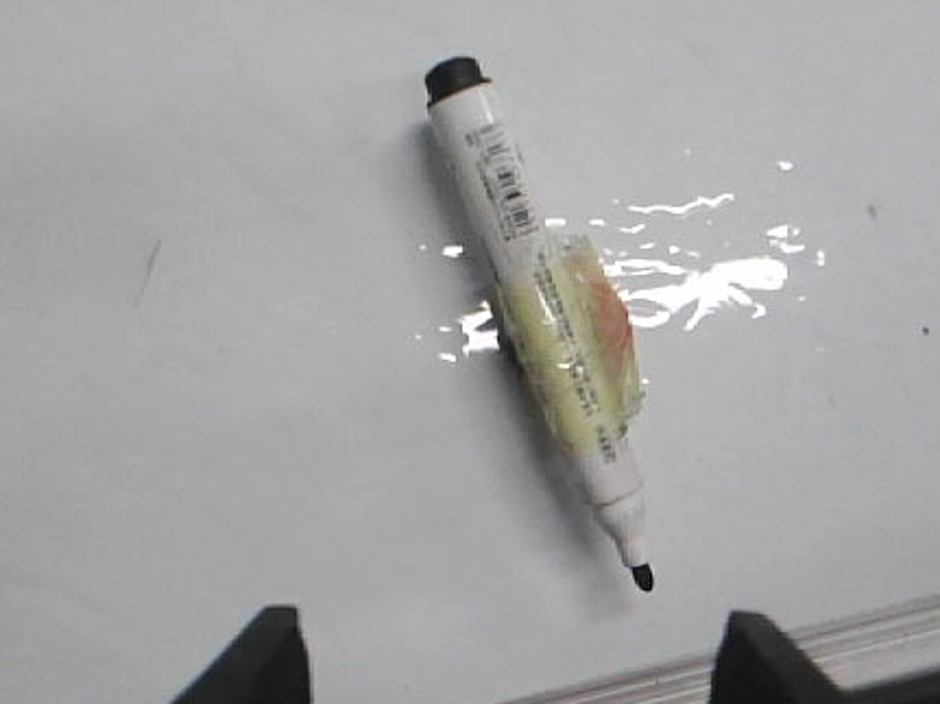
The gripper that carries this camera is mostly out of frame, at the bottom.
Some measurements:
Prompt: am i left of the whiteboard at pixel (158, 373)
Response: No

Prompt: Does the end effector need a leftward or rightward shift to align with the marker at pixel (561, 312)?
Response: The marker at pixel (561, 312) lies to the gripper's right.

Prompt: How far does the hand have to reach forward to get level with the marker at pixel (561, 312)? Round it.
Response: The approach depth from the fingertips to the marker at pixel (561, 312) is about 14 centimetres.

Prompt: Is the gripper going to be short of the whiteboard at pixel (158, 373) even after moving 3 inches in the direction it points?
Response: Yes

